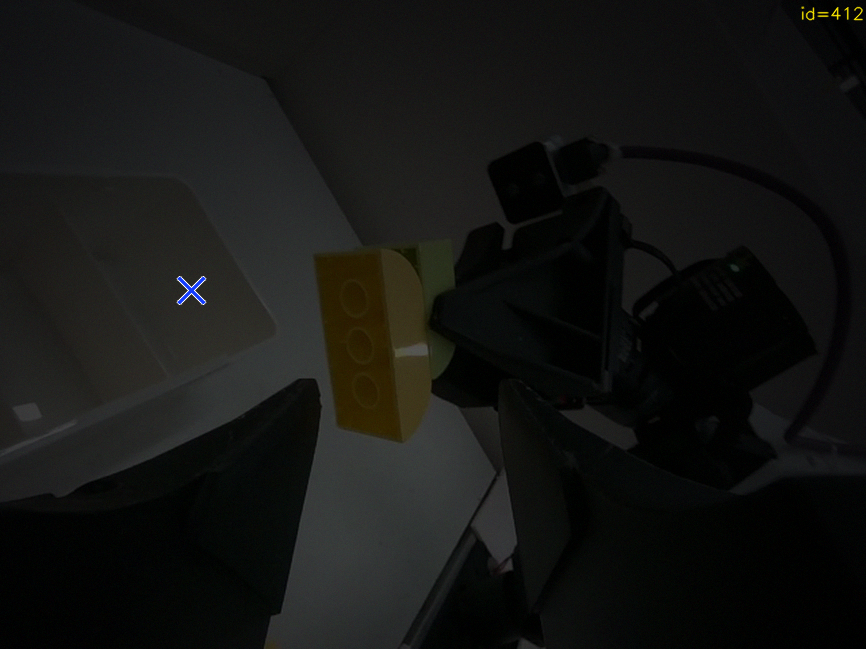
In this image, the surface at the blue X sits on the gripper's left.
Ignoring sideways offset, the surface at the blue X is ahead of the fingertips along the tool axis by 0.19 meters.
